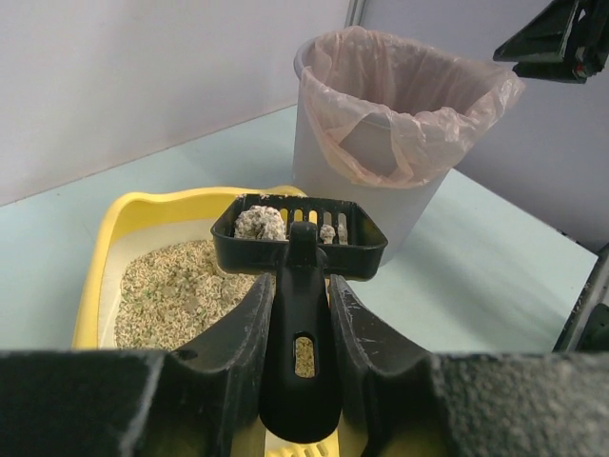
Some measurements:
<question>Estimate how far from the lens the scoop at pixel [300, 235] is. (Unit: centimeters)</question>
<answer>Its depth is about 15.8 centimeters.</answer>
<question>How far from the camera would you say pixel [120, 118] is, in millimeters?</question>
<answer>About 618 millimeters.</answer>
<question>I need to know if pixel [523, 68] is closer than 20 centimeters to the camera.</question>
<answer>no</answer>
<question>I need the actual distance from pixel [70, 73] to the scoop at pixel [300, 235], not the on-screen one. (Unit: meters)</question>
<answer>approx 0.546 meters</answer>
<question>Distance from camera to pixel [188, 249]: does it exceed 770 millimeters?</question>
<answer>no</answer>
